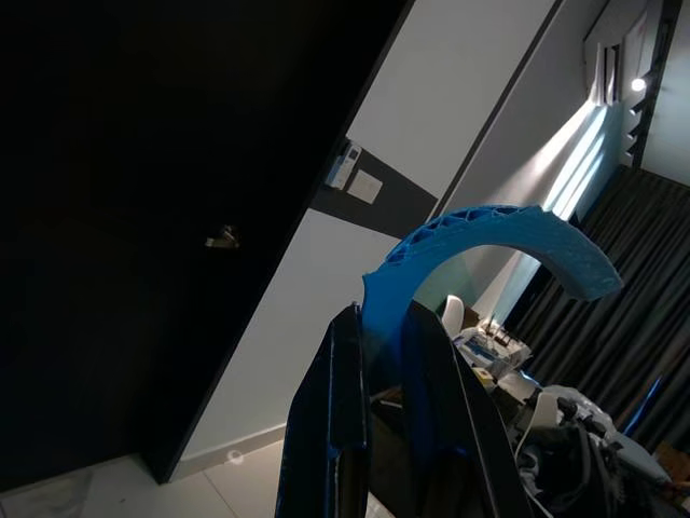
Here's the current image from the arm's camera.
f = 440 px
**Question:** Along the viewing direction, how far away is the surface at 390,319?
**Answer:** Roughly 9.4 cm.

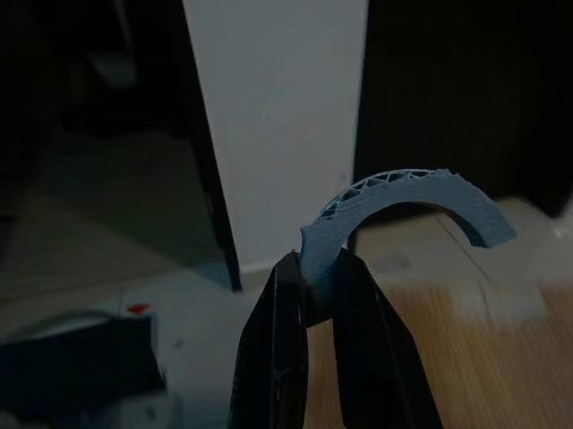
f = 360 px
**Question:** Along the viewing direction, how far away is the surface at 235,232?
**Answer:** Roughly 102.1 cm.

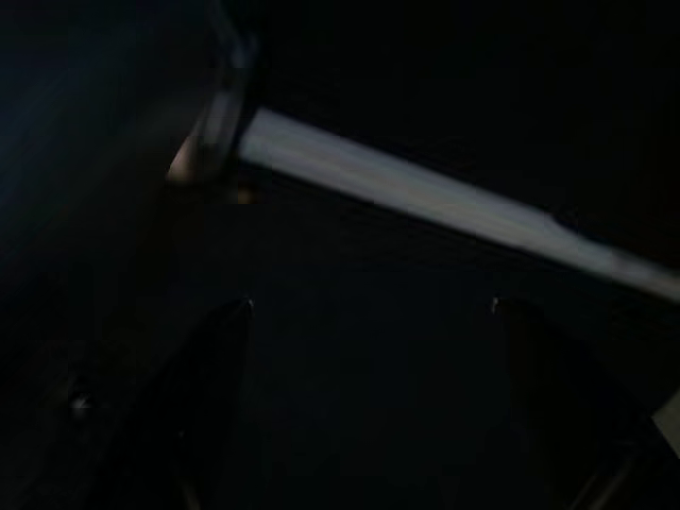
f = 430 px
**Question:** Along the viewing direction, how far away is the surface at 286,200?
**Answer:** Roughly 40.1 cm.

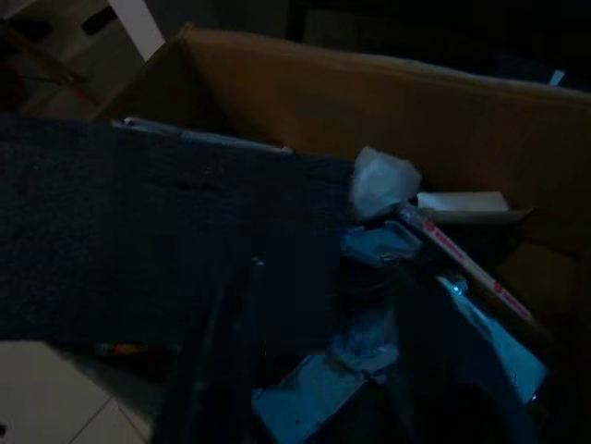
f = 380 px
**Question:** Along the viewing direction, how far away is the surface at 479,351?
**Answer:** Roughly 7.4 cm.

